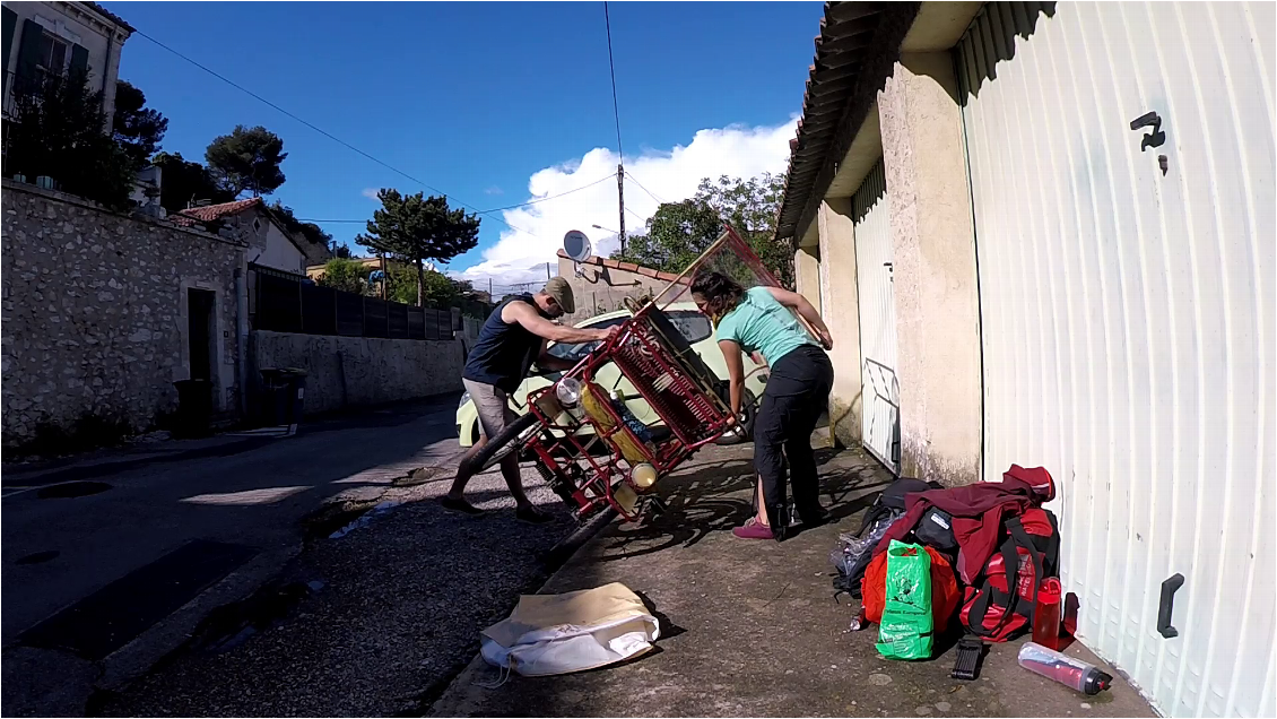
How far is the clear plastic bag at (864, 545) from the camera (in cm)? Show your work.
Edges: (890, 512), (842, 574)
Physical size ≈ 35.5 cm
Size in the image = √((890 - 842)² + (574 - 512)²) = 78 px
Focal length ≈ 760 px
Depth = focal length · physical size / size in the image = 760 · 35.5 / 78 = 345.9 cm
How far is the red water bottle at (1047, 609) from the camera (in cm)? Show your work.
Edges: (1050, 577), (1045, 646)
Physical size ≈ 24.8 cm
Size in the image = √((1050 - 1045)² + (646 - 577)²) = 69 px
Depth = focal length · physical size / size in the image = 760 · 24.8 / 69 = 273.2 cm
